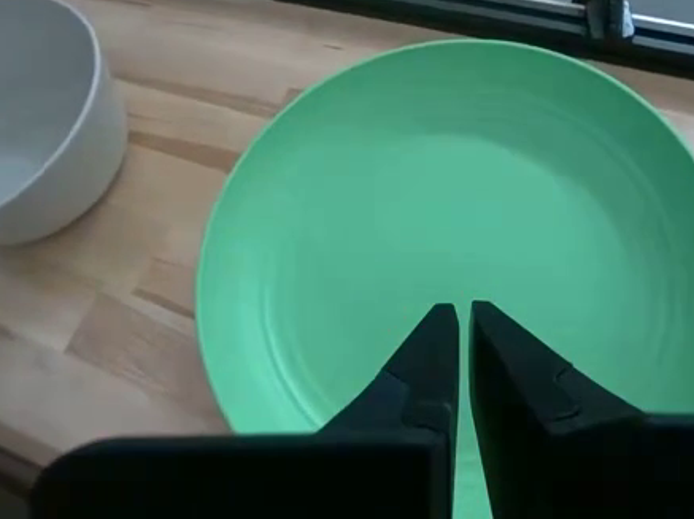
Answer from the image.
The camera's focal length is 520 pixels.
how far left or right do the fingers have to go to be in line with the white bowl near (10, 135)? 0.296 metres to the left.
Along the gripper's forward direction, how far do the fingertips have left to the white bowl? 0.269 metres.
